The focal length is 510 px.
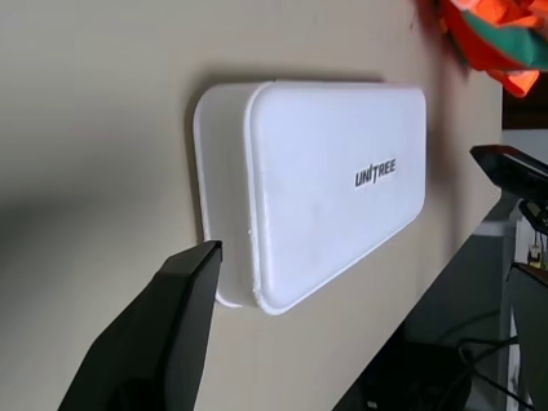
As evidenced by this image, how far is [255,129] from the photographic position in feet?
0.59

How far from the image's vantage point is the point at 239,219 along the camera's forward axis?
186mm

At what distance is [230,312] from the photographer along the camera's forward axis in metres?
0.22

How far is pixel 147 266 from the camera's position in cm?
17.4

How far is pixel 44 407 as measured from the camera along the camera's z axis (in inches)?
5.67

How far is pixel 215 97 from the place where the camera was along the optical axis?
18.6cm

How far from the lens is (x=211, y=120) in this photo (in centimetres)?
18.5
